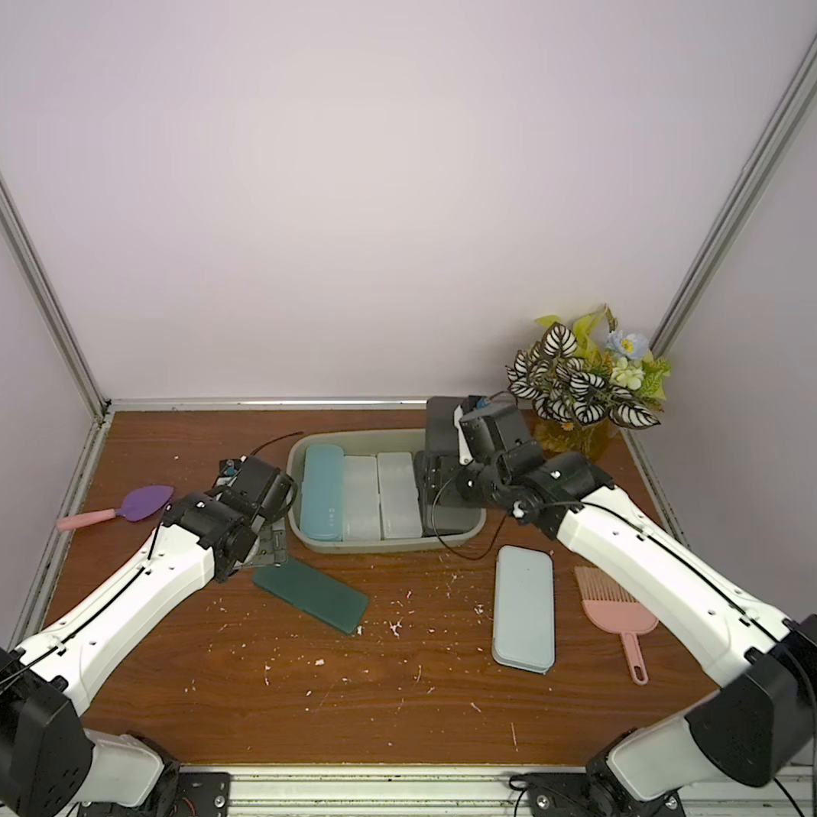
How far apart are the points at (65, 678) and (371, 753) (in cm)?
52.1
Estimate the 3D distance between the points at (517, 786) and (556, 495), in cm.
47.8
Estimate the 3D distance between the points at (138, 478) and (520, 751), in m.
0.821
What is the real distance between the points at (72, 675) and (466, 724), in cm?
60.7
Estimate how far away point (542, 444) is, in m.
1.135
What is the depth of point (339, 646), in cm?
89.2
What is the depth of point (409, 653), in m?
0.884
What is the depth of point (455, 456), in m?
0.721
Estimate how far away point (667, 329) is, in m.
1.075
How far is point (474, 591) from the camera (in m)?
0.954
